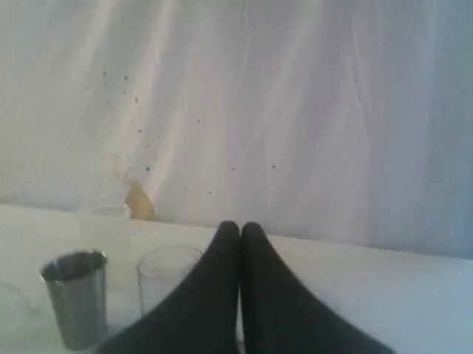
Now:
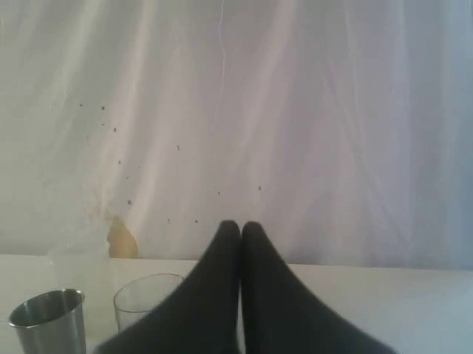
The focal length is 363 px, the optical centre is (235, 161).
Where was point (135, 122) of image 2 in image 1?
[156, 93]
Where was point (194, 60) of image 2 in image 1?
[217, 35]
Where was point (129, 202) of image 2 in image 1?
[148, 169]
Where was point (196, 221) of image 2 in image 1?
[209, 192]
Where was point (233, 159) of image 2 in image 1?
[249, 137]
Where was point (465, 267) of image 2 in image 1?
[462, 256]
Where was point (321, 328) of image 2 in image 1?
on the gripper
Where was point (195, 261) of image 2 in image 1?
[207, 229]
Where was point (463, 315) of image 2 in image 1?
[454, 302]
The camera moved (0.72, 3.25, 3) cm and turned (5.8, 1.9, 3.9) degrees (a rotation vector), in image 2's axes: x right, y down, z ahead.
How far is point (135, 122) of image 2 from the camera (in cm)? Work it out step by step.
Same point in image 1: (156, 93)
Lens distortion: small
With the camera's turn undone = (156, 93) rotated by (-5.8, -1.9, -3.9) degrees = (141, 136)
Parallax in y = 136 − 122 = 14 px
Pixels from centre = 136 − 161 = -25 px
Depth = (focal length × move down − pixels from centre × move ahead) ÷ parallax = (363 × 3.25 − (-25) × 3) ÷ 14 = (1179.75 − (-75)) ÷ 14 = 1254.75 ÷ 14 = 89.6 cm
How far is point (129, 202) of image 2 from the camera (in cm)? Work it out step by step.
Same point in image 1: (148, 169)
Lens distortion: small
With the camera's turn undone = (148, 169) rotated by (-5.8, -1.9, -3.9) degrees = (136, 213)
Parallax in y = 213 − 202 = 11 px
Pixels from centre = 213 − 161 = 52 px
Depth = (focal length × move down − pixels from centre × move ahead) ÷ parallax = (363 × 3.25 − 52 × 3) ÷ 11 = (1179.75 − 156) ÷ 11 = 1023.75 ÷ 11 = 93.1 cm
